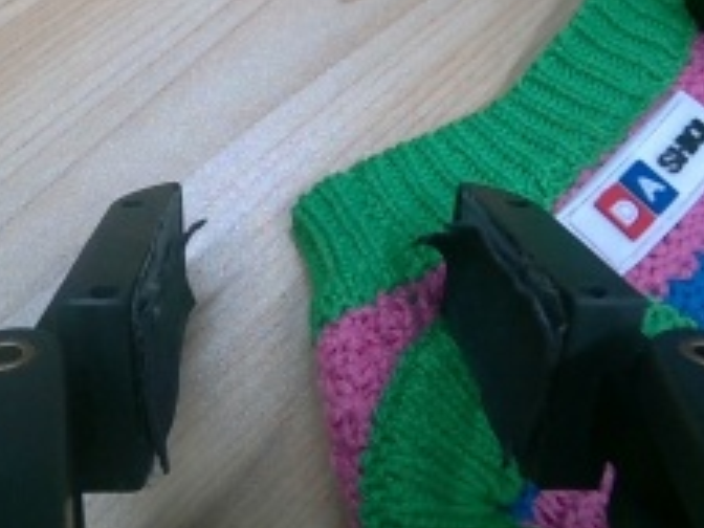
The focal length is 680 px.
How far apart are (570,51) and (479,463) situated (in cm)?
8.2

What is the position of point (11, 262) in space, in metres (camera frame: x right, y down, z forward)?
(-0.056, 0.000, 0.106)

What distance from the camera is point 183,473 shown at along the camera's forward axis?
9.9 centimetres

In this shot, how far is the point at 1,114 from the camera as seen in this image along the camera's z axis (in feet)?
0.379

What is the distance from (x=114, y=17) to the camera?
0.128 m

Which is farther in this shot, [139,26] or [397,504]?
[139,26]

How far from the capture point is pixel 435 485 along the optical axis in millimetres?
88

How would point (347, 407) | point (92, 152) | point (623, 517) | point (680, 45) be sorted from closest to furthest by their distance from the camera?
1. point (623, 517)
2. point (347, 407)
3. point (92, 152)
4. point (680, 45)

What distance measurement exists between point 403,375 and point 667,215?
0.189 feet

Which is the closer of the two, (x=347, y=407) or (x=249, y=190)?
(x=347, y=407)

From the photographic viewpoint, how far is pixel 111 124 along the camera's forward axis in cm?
11.9

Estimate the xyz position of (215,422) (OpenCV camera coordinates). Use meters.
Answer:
(-0.021, 0.024, 0.103)

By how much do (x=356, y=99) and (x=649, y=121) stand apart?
0.052 meters

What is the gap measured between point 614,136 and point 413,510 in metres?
0.077

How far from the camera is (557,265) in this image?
78 millimetres

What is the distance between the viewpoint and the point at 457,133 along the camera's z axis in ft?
0.383

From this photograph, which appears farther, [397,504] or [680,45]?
[680,45]

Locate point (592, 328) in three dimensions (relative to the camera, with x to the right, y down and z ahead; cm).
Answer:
(2.4, 0.6, 7.2)

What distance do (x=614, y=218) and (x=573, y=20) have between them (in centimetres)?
4.5

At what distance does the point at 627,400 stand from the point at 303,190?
65 millimetres

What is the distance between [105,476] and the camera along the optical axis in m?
0.075

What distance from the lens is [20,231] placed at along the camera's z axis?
108 millimetres

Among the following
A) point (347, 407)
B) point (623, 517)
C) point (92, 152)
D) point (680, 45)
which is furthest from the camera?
point (680, 45)
